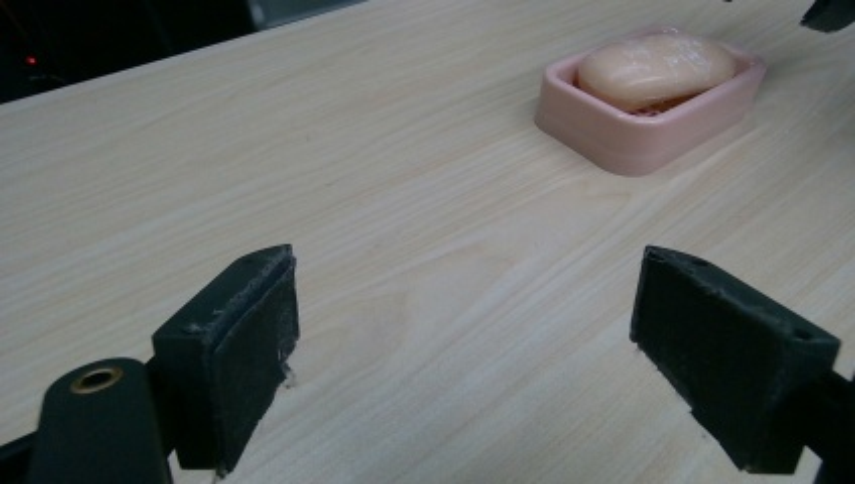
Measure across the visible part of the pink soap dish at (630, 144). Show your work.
True span ~ 12.9 cm
Opposite edges: (537, 116), (748, 106)
Apparent span = sqrt((748 - 537)**2 + (116 - 106)**2) = 211 px
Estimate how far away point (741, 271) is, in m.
0.199
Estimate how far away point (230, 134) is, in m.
0.295
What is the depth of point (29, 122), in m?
0.320
